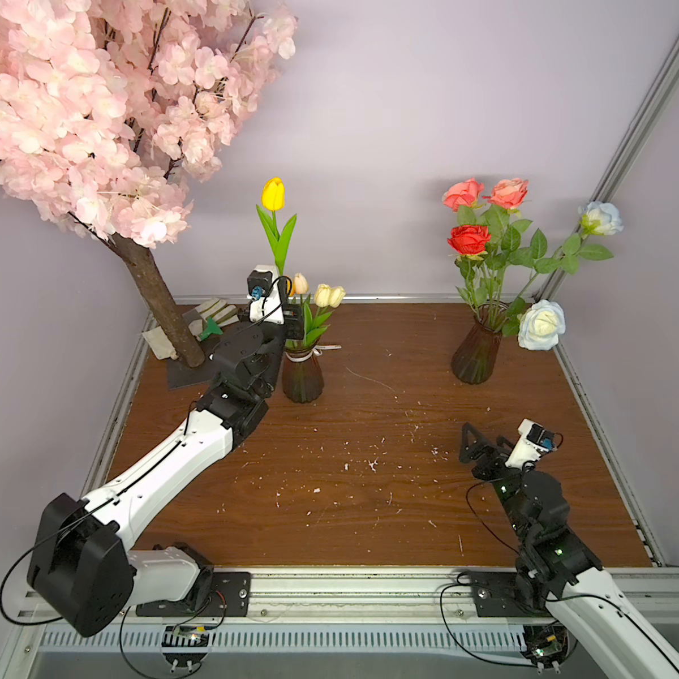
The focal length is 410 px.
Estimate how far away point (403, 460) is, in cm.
91.8
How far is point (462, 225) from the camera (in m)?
0.827
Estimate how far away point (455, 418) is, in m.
0.980
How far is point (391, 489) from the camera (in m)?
0.875
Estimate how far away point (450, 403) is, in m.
1.007
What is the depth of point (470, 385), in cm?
103.8
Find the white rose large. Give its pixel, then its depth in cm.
(538, 329), 70.6 cm
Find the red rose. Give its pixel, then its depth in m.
(469, 242), 0.792 m
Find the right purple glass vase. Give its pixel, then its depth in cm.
(475, 356), 97.5 cm
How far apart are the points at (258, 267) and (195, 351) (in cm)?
51.4
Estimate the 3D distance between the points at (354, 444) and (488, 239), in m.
0.522
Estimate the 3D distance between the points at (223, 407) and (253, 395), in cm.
4.4
